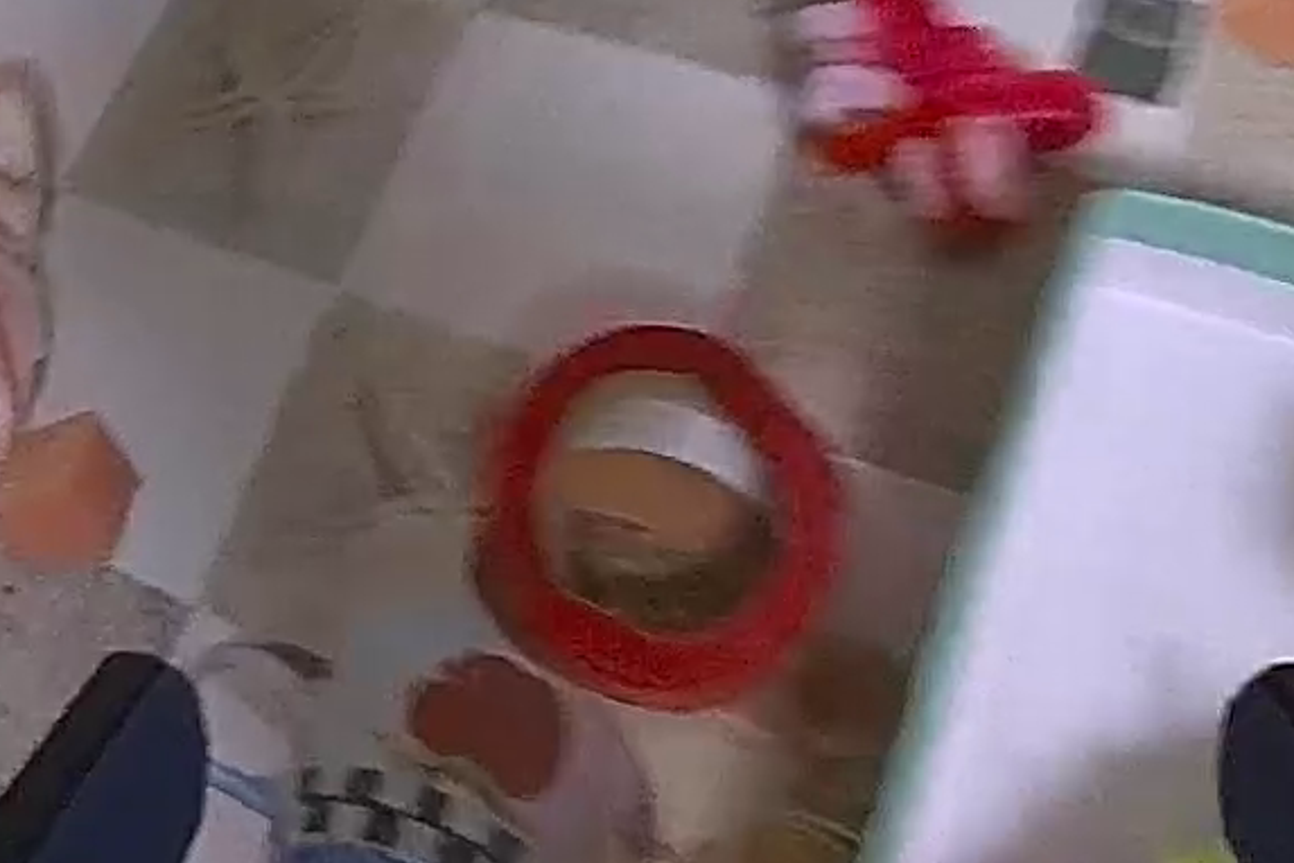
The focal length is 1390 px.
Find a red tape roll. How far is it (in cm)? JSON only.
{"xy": [592, 647], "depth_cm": 19.9}
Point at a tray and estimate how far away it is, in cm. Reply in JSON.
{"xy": [1245, 414], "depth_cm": 21.3}
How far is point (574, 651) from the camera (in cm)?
19.9
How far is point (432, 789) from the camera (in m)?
0.20
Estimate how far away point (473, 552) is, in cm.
22.0
